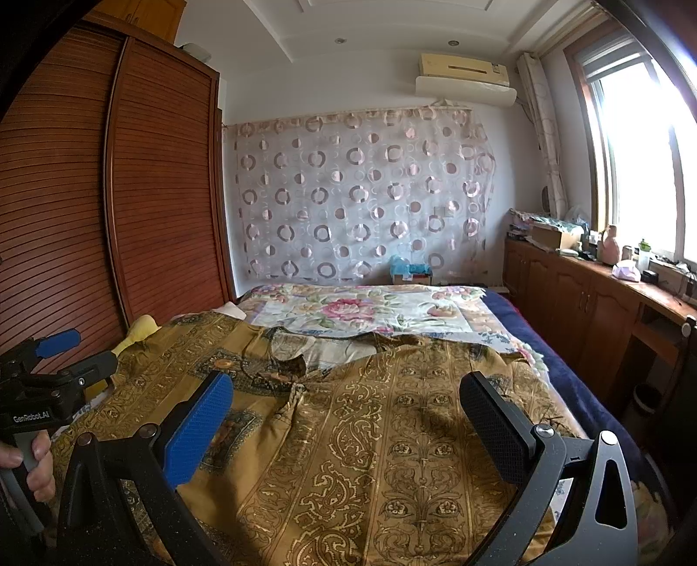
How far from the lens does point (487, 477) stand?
17.3 centimetres

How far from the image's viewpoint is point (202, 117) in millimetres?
972

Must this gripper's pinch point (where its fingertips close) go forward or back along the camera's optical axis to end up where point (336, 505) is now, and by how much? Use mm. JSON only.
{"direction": "forward", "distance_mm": 41}

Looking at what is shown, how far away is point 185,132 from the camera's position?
88.7 cm

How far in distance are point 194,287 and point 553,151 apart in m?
2.442

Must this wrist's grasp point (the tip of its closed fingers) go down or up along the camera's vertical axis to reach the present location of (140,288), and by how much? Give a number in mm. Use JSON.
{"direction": "up", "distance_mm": 71}

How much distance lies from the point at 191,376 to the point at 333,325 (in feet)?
2.528

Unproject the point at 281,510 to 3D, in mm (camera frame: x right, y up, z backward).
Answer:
(-53, -171, -163)

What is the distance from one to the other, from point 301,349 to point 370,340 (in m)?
0.114

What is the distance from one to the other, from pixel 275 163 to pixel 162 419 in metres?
2.112

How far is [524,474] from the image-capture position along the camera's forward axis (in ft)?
0.166

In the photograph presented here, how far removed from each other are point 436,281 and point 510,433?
211.4cm

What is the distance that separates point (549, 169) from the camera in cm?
141.2

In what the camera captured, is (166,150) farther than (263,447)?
Yes

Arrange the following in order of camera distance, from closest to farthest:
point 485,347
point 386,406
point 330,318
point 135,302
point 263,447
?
point 263,447, point 386,406, point 485,347, point 135,302, point 330,318

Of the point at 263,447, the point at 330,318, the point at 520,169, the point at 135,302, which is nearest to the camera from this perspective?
the point at 263,447

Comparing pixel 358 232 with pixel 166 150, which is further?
pixel 358 232

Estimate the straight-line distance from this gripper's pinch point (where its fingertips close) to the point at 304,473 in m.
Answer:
0.148

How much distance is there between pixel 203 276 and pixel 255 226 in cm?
108.4

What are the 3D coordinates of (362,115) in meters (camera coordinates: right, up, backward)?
(0.113, 1.400, -1.739)

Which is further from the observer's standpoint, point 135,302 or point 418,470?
point 135,302

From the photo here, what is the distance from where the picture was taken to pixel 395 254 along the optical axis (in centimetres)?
206.5

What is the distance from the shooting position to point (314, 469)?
208 mm

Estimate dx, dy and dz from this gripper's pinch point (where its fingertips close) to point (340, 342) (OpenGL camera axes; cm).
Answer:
(-1.3, -3.6, -31.1)

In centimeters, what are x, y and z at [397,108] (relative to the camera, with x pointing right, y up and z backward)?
(38.1, 145.5, -168.7)

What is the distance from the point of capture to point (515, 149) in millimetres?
1649

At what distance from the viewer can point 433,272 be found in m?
2.053
